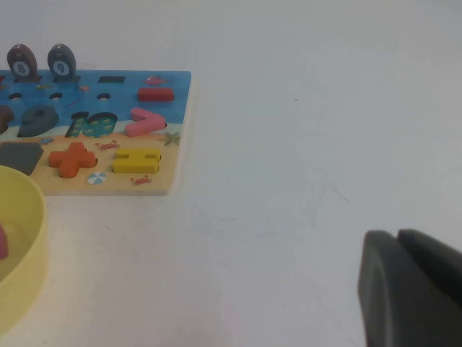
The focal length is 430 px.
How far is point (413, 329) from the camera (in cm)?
6.8
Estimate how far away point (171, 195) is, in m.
0.316
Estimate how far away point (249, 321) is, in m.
0.242
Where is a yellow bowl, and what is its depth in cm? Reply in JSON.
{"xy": [22, 239], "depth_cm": 27.9}
